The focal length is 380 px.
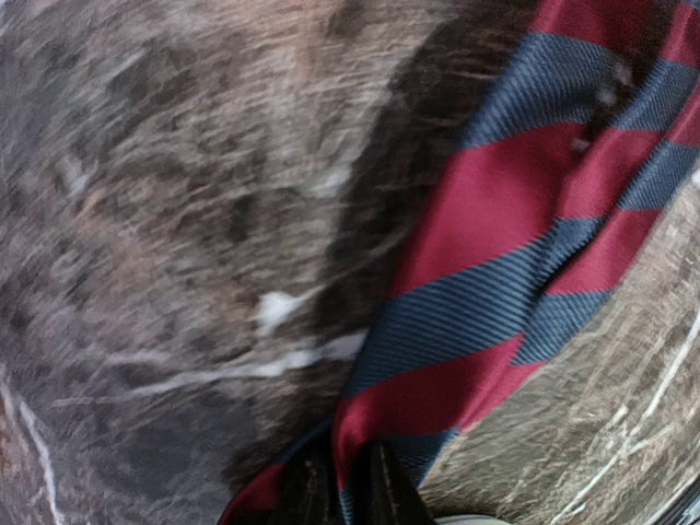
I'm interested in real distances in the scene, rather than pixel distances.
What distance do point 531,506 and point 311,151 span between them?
6.51 inches

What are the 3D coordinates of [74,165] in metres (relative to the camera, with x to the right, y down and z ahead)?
(-0.058, -0.022, 0.066)

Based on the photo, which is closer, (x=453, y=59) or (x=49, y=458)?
(x=453, y=59)

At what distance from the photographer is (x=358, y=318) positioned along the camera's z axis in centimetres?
8.5

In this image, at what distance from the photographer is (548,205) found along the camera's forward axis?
73 millimetres

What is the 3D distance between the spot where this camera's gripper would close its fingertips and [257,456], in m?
0.027

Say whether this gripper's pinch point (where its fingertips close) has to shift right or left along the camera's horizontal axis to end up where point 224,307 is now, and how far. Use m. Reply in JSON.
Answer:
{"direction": "left", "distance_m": 0.028}

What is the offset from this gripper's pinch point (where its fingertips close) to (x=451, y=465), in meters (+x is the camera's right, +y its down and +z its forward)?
(0.033, 0.011, 0.014)

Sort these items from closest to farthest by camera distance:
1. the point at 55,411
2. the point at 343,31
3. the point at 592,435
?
the point at 343,31 → the point at 55,411 → the point at 592,435

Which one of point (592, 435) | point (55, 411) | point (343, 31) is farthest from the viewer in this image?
point (592, 435)

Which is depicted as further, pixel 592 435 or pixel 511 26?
pixel 592 435

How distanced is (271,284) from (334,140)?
0.108 ft

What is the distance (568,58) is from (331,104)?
5.8 cm

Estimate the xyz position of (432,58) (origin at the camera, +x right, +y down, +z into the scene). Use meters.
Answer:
(0.019, -0.042, 0.067)

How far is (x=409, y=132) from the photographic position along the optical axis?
0.072 meters

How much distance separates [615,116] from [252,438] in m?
0.129

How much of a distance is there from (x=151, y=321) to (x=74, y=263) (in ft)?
0.077

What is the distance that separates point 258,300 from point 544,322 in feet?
0.225

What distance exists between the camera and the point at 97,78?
6.1 cm

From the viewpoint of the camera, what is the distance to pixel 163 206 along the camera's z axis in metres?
0.072

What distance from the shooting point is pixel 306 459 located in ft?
0.265

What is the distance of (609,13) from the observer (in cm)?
6.5

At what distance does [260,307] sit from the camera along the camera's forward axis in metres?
0.081

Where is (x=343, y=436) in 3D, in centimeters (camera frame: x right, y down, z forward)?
(0.1, 4.1, 8.3)

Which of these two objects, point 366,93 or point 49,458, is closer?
point 366,93

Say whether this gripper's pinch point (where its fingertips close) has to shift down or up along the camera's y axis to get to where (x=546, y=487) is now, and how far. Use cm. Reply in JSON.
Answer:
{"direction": "down", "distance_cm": 4.0}

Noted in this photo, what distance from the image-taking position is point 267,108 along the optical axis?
68 mm
